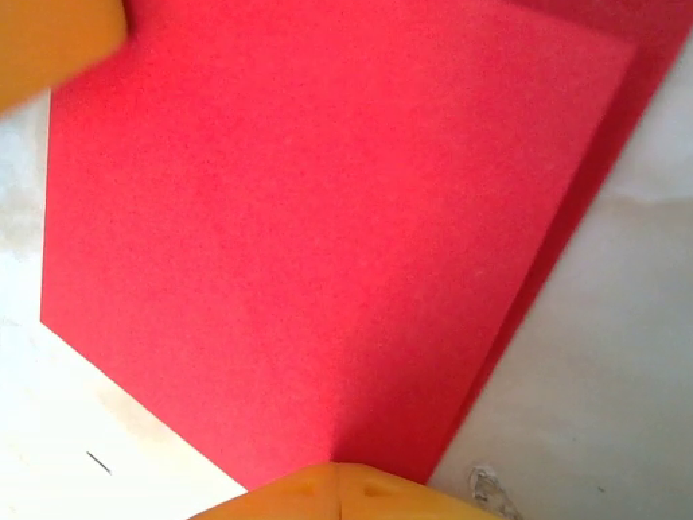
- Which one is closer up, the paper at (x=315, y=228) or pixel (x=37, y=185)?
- The paper at (x=315, y=228).
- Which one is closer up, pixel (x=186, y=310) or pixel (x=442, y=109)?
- Pixel (x=442, y=109).
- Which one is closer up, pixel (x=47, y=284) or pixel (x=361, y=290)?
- Pixel (x=361, y=290).
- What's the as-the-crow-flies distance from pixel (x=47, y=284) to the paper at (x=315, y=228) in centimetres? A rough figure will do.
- Approx. 7cm.
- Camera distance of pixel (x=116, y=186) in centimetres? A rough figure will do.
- Approx. 10cm.
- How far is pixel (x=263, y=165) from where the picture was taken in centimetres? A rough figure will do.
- Approx. 8cm.
